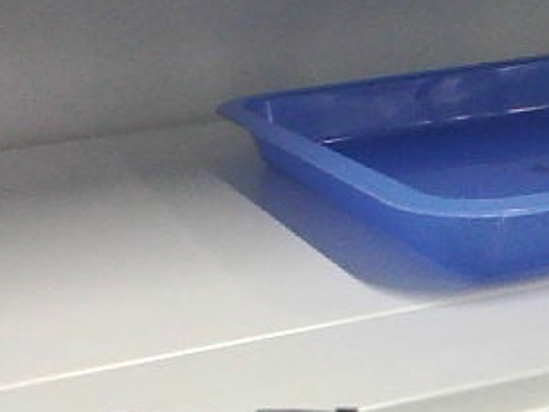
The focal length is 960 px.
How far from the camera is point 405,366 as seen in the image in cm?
27.3

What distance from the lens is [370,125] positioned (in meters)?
0.541

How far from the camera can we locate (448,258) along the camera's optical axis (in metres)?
0.319

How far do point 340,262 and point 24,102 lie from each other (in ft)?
1.044

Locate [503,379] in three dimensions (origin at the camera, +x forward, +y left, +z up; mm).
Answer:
(262, -61, -47)

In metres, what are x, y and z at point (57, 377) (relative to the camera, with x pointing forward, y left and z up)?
(0.280, 0.064, -0.051)

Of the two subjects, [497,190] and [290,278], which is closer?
[290,278]

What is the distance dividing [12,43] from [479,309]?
38.8cm

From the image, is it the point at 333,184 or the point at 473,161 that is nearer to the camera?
the point at 333,184

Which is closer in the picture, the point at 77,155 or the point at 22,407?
the point at 22,407

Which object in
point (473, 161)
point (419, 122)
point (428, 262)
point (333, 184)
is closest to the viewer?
point (428, 262)

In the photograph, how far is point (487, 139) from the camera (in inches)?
20.17

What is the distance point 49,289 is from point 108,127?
0.932ft

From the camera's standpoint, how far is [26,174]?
535 millimetres

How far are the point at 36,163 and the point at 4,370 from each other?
0.949ft

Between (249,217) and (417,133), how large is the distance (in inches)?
6.00

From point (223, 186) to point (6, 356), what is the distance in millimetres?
193

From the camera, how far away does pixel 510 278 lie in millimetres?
321

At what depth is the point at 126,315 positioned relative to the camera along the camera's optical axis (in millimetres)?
323

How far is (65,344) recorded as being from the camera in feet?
0.993

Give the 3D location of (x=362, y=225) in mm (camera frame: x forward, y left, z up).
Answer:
(391, -35, -8)

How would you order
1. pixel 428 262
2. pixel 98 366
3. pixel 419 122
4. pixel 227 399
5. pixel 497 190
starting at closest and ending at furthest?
pixel 227 399 → pixel 98 366 → pixel 428 262 → pixel 497 190 → pixel 419 122

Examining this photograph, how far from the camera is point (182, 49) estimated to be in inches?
24.62
